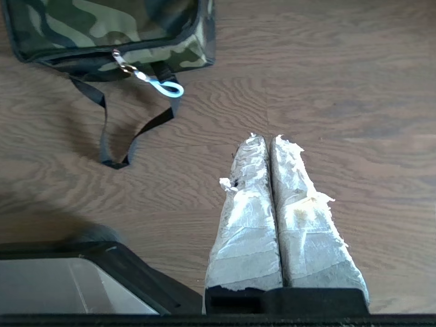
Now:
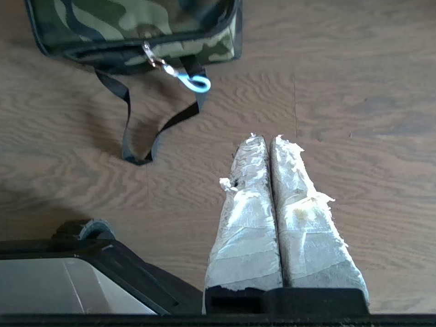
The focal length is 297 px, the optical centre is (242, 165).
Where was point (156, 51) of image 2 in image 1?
[126, 57]
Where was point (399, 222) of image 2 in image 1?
[369, 223]
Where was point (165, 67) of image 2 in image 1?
[136, 73]
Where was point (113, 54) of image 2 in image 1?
[85, 61]
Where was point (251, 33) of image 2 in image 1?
[224, 41]
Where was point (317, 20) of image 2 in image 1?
[287, 28]
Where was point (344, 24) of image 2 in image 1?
[313, 32]
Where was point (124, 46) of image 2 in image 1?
[96, 52]
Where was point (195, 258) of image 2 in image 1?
[171, 260]
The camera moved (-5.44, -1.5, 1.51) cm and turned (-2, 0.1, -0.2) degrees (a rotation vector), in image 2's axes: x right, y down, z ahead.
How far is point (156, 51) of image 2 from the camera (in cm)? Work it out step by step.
Same point in image 1: (126, 57)
Lens distortion: small
With the camera's turn undone = (126, 57) rotated by (2, -0.1, 0.2) degrees = (124, 45)
Parallax in x = 124 - 156 = -32 px
Pixels from centre = 124 - 242 = -118 px
Depth = (focal length · move right - pixels from centre · move ahead) / parallax = (297 · (-5.44) - (-118) · 1.51) / (-32) = (-1615.68 - (-178.18)) / (-32) = -1437.5 / (-32) = 44.9 cm
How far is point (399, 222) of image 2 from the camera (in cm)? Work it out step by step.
Same point in image 1: (369, 223)
Lens distortion: small
With the camera's turn undone = (369, 223) rotated by (2, -0.1, 0.2) degrees = (367, 213)
Parallax in x = 367 - 399 = -32 px
Pixels from centre = 367 - 242 = 125 px
Depth = (focal length · move right - pixels from centre · move ahead) / parallax = (297 · (-5.44) - 125 · 1.51) / (-32) = (-1615.68 - 188.75) / (-32) = -1804.43 / (-32) = 56.4 cm
